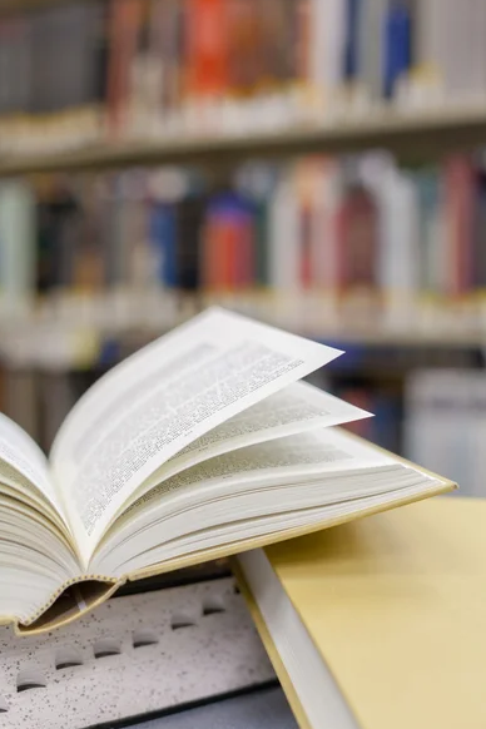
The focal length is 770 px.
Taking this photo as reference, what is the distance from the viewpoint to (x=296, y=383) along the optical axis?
0.52 meters

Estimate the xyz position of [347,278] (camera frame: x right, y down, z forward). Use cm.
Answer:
(19, -16, 139)

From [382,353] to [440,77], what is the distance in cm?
59

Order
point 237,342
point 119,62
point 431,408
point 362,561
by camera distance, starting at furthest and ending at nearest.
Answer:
1. point 119,62
2. point 431,408
3. point 237,342
4. point 362,561

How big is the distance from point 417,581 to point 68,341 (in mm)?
1329

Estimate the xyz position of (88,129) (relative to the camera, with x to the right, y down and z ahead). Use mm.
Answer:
(-316, -479, 1567)

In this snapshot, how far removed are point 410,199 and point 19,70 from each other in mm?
884

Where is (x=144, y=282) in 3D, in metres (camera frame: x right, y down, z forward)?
(-0.20, -0.17, 1.56)

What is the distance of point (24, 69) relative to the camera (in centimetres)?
162

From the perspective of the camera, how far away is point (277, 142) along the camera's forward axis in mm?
1533

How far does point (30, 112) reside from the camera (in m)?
1.62

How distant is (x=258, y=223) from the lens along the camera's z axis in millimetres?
1469

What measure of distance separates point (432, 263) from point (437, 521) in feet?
3.06

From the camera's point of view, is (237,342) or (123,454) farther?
(237,342)

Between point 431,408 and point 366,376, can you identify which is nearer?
point 431,408

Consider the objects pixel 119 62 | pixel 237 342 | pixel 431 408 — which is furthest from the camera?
pixel 119 62

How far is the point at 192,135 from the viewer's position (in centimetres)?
147

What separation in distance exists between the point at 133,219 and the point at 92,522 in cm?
126

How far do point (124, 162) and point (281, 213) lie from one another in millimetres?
583

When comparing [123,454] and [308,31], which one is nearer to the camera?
[123,454]

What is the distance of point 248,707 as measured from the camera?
42 cm

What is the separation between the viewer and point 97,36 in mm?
1573

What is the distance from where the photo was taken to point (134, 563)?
0.37 metres
